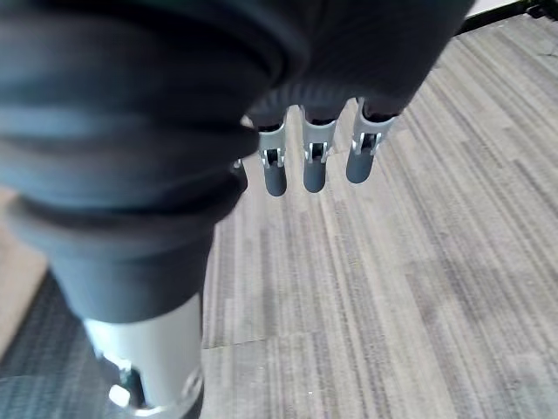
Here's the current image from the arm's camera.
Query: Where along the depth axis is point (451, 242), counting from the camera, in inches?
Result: 19.7 inches from the camera.
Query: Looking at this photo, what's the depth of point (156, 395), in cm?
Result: Estimated at 8.1 centimeters.
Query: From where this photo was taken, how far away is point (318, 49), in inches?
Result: Estimated at 2.5 inches.
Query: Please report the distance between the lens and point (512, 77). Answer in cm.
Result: 64.6 centimeters from the camera.
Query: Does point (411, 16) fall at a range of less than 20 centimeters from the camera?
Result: Yes
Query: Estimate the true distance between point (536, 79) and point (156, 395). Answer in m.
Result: Approximately 0.924 meters.
